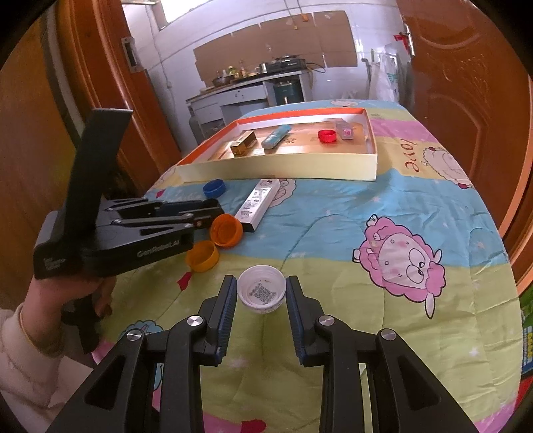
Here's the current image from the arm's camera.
How much is the width of the orange cap located at (226, 229)? A rough figure will do.
Around 0.03 metres
For the shallow orange-rimmed cardboard tray and the orange cap located at (226, 229), whose distance to the camera is larger?
The shallow orange-rimmed cardboard tray
What is the Euclidean distance between the white carton located at (258, 202) and the shallow orange-rimmed cardboard tray located at (300, 155)? A rough figure will do.
Around 0.07 metres
